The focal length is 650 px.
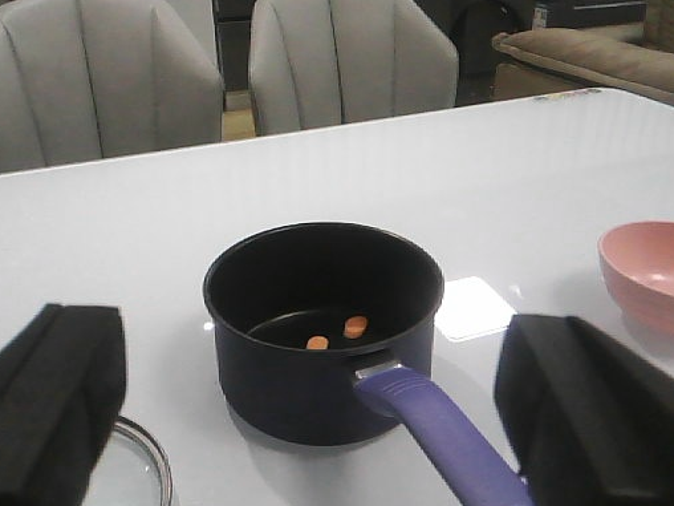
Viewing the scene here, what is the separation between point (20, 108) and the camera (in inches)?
46.91

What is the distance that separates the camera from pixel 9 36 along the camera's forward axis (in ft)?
3.87

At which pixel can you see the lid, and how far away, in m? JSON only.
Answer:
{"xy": [141, 498], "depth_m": 0.413}

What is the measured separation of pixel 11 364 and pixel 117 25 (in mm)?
1327

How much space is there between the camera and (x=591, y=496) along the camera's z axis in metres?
0.08

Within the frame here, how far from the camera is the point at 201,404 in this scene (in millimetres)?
482

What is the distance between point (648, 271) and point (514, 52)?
1.43m

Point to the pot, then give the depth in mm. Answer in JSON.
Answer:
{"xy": [324, 328], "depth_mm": 551}

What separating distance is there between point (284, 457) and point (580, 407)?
0.38 meters

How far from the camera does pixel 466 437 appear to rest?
31.9cm

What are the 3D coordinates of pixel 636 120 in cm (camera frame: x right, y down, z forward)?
(46.2, -20.6, 102.0)

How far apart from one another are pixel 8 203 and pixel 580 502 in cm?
81.7

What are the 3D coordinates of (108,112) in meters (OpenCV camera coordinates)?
(-0.471, -0.289, 1.308)

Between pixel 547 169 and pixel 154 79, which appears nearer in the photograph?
pixel 547 169

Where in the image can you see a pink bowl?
(670, 280)

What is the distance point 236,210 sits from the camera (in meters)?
0.76

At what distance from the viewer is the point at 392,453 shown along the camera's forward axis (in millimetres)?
443

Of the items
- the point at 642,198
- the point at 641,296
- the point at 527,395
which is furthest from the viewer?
the point at 642,198

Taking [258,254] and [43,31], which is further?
[43,31]

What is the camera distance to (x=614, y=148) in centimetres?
92.0
